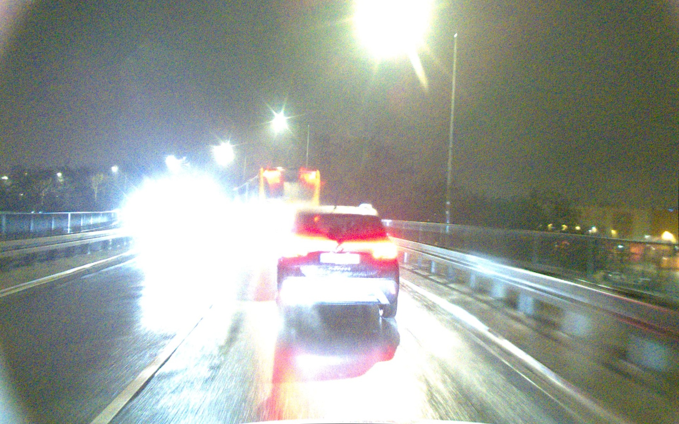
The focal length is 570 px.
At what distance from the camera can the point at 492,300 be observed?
9.19m

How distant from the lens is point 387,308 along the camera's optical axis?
709 cm

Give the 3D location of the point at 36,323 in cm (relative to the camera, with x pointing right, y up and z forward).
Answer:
(-412, -147, 762)

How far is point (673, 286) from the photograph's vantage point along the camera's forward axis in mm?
9144

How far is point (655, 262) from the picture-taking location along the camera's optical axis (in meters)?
9.60

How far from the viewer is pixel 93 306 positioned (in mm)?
8993

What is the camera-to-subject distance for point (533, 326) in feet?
23.5

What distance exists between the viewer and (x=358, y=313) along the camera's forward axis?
703 centimetres

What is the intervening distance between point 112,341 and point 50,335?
884mm

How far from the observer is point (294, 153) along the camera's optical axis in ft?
188

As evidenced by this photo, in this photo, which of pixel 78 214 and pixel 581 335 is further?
pixel 78 214

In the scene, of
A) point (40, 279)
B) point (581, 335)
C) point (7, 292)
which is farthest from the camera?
point (40, 279)

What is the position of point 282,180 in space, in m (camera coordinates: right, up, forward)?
(-2.45, 1.07, 22.47)

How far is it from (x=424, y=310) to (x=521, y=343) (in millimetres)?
1789

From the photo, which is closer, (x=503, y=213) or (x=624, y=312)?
(x=624, y=312)

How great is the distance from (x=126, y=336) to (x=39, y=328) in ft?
4.83

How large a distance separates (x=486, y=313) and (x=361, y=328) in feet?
6.47

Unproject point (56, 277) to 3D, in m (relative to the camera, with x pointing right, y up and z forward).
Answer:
(-6.23, -1.41, 12.35)

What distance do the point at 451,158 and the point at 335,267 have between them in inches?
604

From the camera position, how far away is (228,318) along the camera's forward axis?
810 centimetres

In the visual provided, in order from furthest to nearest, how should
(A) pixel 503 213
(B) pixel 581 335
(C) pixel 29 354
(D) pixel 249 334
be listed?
(A) pixel 503 213, (D) pixel 249 334, (B) pixel 581 335, (C) pixel 29 354

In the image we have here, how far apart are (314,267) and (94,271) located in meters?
9.11

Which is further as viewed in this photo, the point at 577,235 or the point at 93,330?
the point at 577,235
